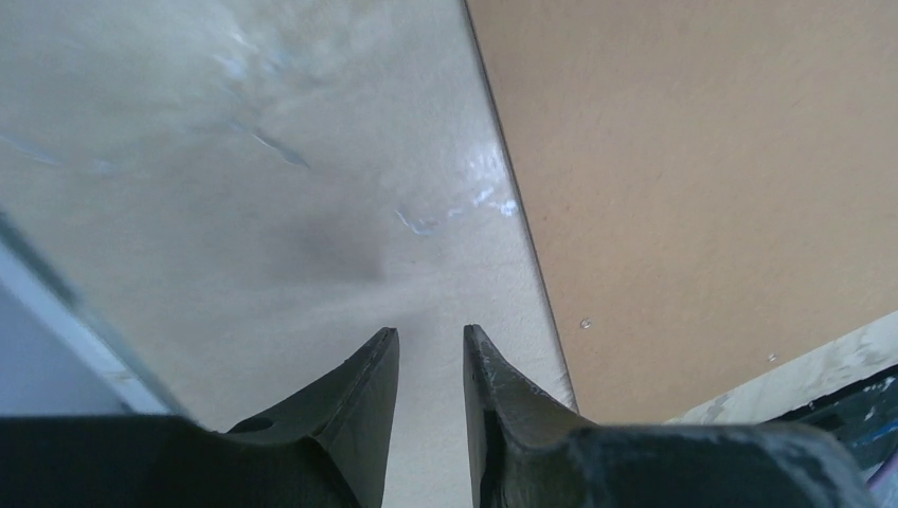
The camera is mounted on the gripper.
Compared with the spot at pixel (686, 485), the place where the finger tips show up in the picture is higher.
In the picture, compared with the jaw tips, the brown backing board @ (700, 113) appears higher.
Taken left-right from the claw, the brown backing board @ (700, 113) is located 97 mm right.
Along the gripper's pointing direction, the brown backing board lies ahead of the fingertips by 68 mm.
